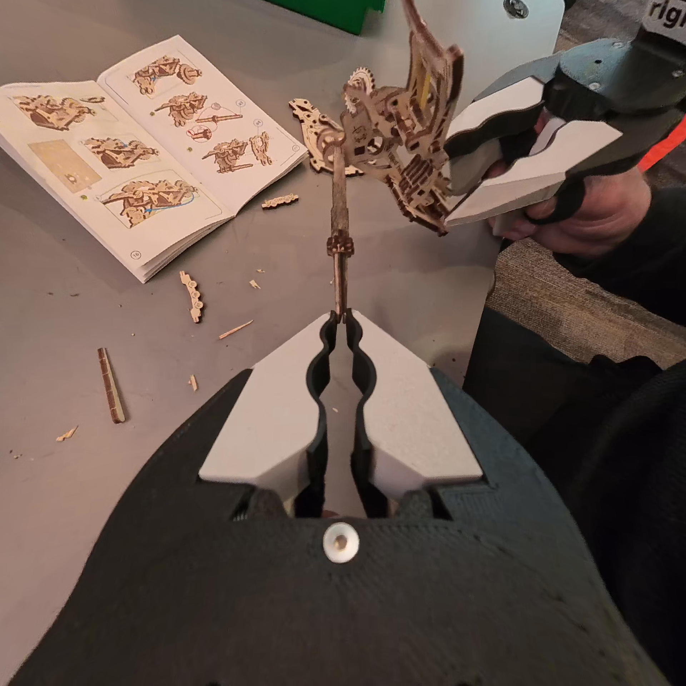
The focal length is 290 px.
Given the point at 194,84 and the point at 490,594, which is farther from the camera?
the point at 194,84

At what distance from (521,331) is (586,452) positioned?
0.134 m

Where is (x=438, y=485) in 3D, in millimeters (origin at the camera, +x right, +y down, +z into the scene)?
(21, 31, 62)

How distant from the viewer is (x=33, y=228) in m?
0.208

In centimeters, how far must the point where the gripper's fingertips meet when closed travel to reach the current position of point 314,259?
10.9

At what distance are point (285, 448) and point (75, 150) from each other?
28.2cm

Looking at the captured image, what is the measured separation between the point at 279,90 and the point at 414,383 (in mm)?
325

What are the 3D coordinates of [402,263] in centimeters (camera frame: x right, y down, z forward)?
(5.3, -7.0, 25.6)

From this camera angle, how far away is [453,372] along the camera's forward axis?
241 mm

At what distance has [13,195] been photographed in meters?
0.211

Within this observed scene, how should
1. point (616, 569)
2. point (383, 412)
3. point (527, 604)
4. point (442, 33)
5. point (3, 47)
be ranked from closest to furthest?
point (527, 604) → point (383, 412) → point (616, 569) → point (3, 47) → point (442, 33)

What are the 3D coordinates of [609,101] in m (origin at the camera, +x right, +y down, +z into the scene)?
(0.150, -0.136, 0.163)

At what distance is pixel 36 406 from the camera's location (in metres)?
0.184

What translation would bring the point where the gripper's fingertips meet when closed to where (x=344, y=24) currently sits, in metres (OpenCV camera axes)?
(0.002, -0.317, 0.149)

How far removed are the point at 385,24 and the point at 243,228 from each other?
30.0 cm

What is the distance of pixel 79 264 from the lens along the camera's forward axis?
208 millimetres

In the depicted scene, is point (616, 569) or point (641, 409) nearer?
point (616, 569)

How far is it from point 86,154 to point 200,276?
0.380 feet

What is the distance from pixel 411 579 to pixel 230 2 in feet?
1.522

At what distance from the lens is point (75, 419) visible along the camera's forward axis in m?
0.187

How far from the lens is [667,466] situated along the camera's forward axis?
0.148 metres

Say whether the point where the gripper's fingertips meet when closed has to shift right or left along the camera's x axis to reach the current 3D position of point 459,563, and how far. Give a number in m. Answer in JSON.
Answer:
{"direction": "right", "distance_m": 0.019}

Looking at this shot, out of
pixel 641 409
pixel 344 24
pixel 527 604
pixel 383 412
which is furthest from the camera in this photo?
pixel 344 24

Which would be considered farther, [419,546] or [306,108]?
[306,108]

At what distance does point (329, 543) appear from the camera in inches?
2.00

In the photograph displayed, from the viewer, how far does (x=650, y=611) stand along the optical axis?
0.416ft

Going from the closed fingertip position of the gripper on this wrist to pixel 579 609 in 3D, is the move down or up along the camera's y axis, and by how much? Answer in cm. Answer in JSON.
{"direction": "down", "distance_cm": 5.7}
